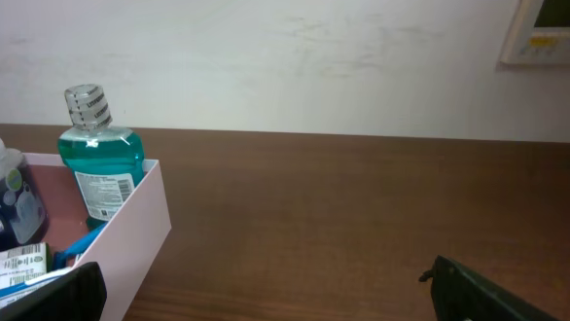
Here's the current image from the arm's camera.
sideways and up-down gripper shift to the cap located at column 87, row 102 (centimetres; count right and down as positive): -14, -1
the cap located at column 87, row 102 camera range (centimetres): 27
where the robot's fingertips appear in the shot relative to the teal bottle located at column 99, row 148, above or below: below
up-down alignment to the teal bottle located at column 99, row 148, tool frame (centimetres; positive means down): 3
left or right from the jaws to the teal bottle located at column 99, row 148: left
